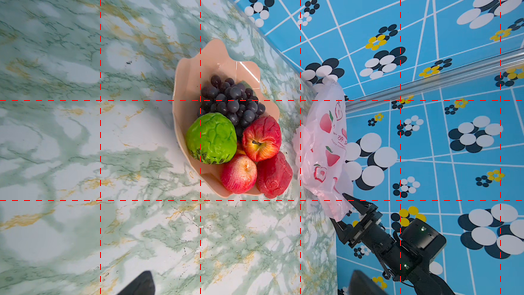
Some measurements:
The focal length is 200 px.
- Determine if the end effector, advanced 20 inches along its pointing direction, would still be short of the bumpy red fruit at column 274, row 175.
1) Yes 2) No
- 2
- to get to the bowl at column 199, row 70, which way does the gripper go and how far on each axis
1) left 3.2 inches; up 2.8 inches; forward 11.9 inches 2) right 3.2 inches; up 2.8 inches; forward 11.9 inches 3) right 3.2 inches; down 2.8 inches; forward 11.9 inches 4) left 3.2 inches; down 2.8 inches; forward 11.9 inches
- 1
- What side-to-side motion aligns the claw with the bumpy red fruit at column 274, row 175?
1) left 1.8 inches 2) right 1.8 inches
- 2
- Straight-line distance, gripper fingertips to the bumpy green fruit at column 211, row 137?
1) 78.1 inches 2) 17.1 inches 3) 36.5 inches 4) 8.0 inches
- 4
